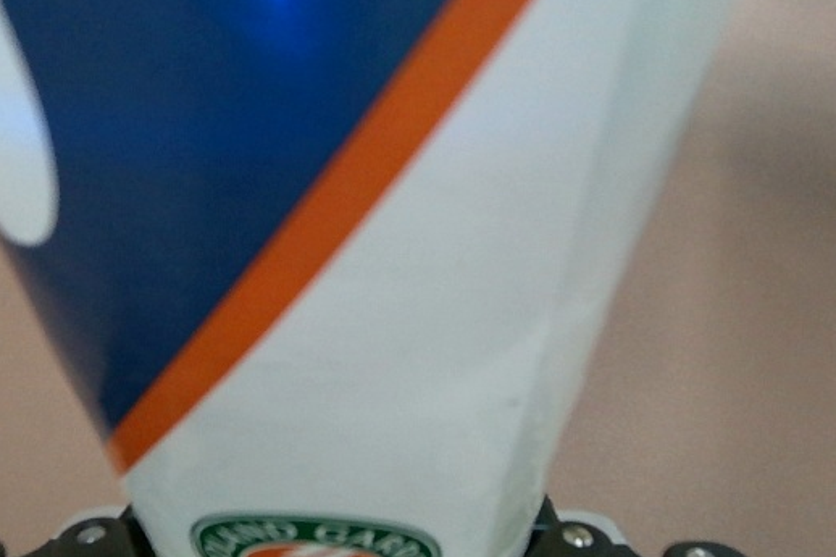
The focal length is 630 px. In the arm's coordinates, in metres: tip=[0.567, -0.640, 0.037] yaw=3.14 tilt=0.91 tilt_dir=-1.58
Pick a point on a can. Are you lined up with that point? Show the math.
Can: at (402, 265)
Where the gripper would land, going straight down: (355, 543)
Offset right in the image: about 0.011 m
Offset up in the image: about -0.035 m (as if seen from straight overhead; perspective puts the point's pixel above the landing spot)
Image right, in the arm's axes = (cos(yaw), sin(yaw)) = (cos(3.14), sin(3.14)) = (-1.000, 0.002)
Image up, in the arm's axes = (-sin(yaw), cos(yaw)) = (-0.002, -1.000)
Move = offset right * image right + offset up * image up = 0.011 * (-1.000, 0.002) + (-0.035) * (-0.002, -1.000) = (-0.011, 0.035) m
New position = tip + move = (0.567, -0.640) + (-0.011, 0.035) = (0.556, -0.605) m
Length of the move = sqrt((-0.011)^2 + 0.035^2) = 0.037 m
Lined up (within 0.02 m)? 0.037 >= 0.02, so no
